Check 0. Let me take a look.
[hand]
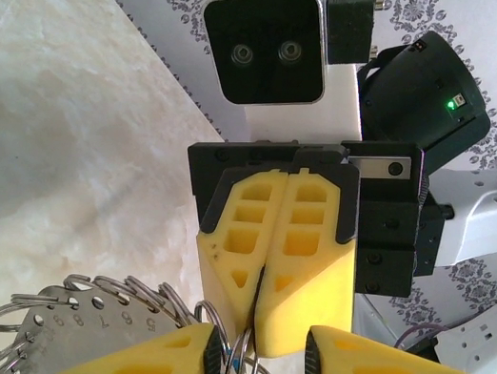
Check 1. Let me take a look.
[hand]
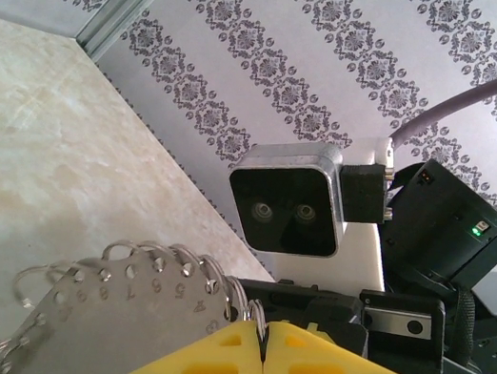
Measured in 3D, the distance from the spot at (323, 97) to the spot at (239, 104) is 5.8 inches.
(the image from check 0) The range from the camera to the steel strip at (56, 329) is 4.8 inches.
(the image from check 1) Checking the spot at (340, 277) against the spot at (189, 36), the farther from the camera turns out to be the spot at (189, 36).
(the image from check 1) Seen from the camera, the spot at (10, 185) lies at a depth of 11.9 inches.
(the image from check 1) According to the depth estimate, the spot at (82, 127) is 17.6 inches from the camera.
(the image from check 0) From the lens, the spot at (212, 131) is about 23.1 inches away.
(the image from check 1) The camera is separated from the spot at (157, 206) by 18.4 inches.
